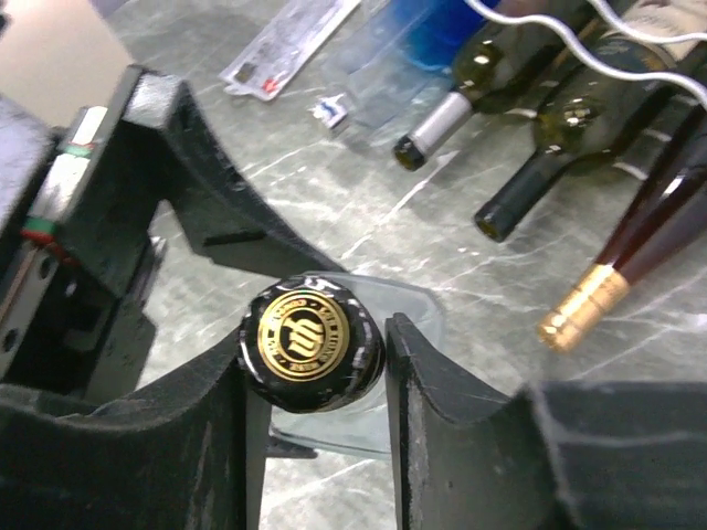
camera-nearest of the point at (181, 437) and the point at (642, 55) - The point at (181, 437).
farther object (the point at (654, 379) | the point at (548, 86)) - The point at (548, 86).
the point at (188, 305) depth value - 42.9 centimeters.
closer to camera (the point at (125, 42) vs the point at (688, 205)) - The point at (688, 205).
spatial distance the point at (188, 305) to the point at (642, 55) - 40.9 centimeters.
